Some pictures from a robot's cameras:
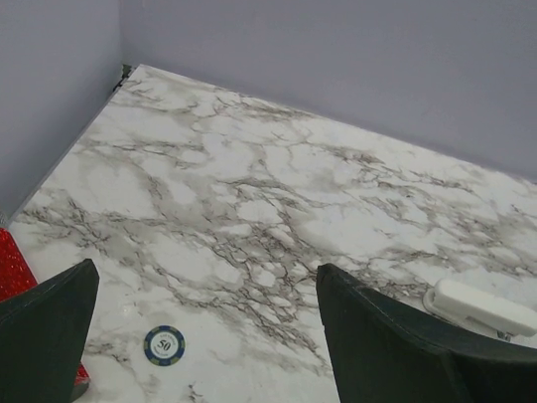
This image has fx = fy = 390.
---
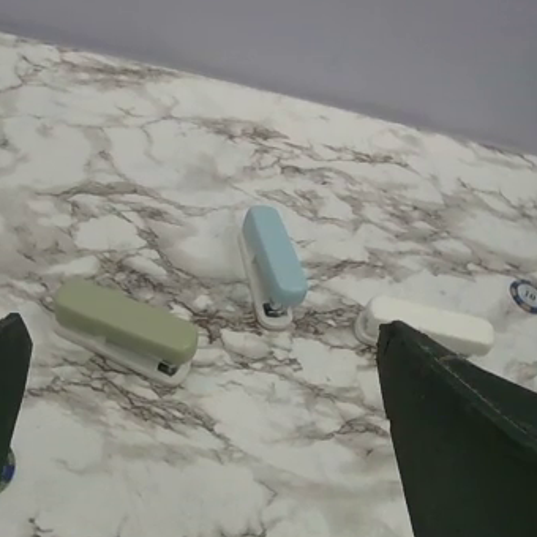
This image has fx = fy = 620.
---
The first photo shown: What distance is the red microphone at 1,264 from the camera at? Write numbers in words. Fourteen inches.
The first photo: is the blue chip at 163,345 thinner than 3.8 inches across Yes.
